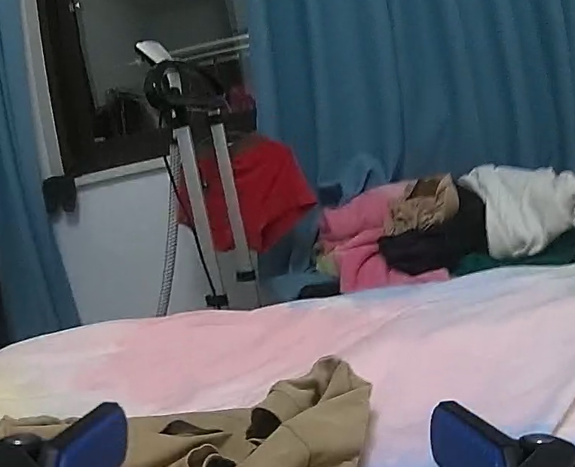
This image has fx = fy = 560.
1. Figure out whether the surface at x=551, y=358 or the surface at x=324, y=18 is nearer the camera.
The surface at x=551, y=358 is nearer the lens.
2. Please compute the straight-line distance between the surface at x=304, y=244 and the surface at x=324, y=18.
Best guess: 67 centimetres.
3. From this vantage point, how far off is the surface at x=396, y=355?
It's roughly 48 centimetres from the lens.
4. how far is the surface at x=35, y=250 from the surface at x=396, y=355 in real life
Best guess: 161 centimetres.
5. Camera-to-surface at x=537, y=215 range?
Close to 115 centimetres.
